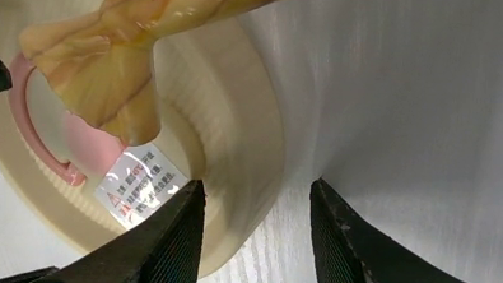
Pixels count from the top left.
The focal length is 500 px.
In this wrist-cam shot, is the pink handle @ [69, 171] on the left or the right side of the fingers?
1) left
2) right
1
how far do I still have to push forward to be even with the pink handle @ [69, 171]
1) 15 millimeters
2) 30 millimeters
1
